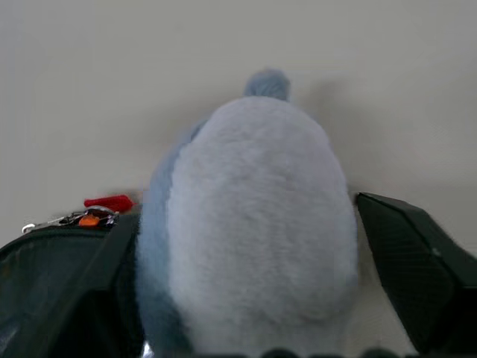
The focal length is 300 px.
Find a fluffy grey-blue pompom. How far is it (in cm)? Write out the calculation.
Position in the image: (269, 82)
Edges: (248, 81), (289, 86)
Apparent size = √((289 - 248)² + (86 - 81)²) = 41 px
Physical size ≈ 1.4 cm
Distance = focal length × physical size / apparent size = 300 × 1.4 / 41 = 10.2 cm
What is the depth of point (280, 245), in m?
0.066
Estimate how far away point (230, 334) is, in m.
0.062
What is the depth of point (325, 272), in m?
0.068
